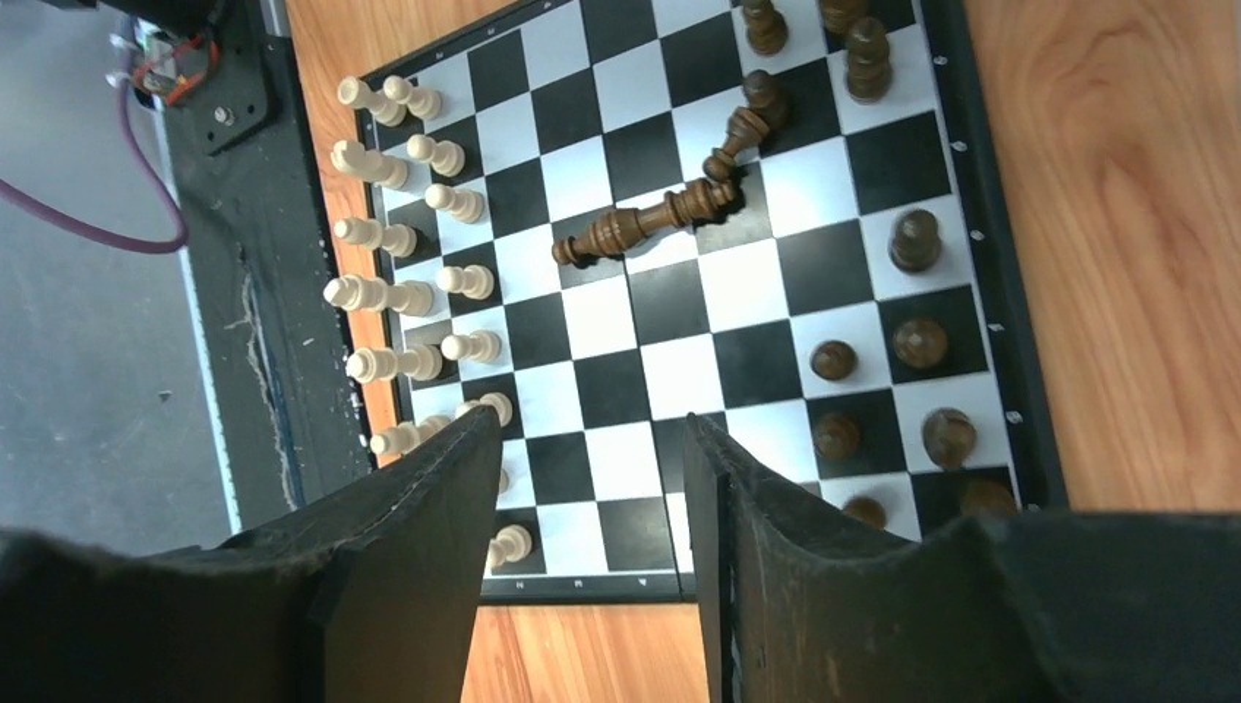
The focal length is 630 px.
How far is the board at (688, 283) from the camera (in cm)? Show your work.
Real size ≈ 27.5 cm
Edge pixels: (393, 344), (1005, 218)
Size in the image = √((1005 − 393)² + (344 − 218)²) = 625 px
Depth = focal length × real size / size in the image = 630 × 27.5 / 625 = 27.7 cm
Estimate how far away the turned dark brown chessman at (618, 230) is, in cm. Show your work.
Real size ≈ 8.0 cm
Edge pixels: (554, 254), (735, 188)
Size in the image = √((735 − 554)² + (254 − 188)²) = 193 px
Depth = focal length × real size / size in the image = 630 × 8.0 / 193 = 26.1 cm
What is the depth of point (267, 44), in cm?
38.3
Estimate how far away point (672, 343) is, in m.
0.263
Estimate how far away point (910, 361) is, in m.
0.217
